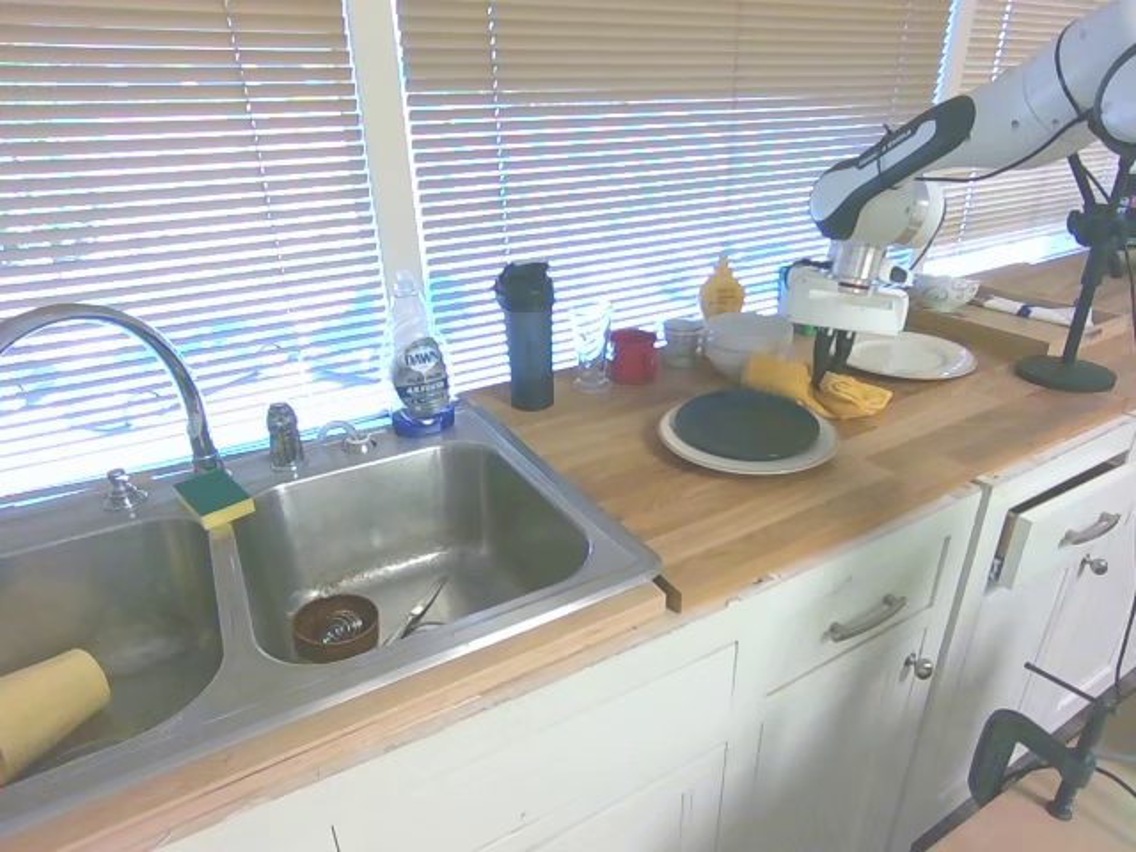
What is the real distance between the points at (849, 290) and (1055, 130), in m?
0.374
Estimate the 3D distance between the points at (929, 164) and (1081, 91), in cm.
15.6
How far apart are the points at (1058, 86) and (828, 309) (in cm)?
42.4
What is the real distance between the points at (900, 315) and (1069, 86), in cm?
44.1
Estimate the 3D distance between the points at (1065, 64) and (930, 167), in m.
0.155
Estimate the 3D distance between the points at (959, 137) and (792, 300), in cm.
33.2
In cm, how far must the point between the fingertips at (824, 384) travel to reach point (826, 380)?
1.5
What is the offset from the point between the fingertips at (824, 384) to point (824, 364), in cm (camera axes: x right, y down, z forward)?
-0.8, -2.9, -2.2
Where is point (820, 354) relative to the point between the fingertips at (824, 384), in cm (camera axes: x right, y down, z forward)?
-1.2, -4.6, -1.8
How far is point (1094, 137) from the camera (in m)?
0.698
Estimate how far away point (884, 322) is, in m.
1.076
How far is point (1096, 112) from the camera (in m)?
0.665
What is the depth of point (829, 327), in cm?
107.5
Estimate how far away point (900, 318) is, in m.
1.077
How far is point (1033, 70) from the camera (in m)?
0.693
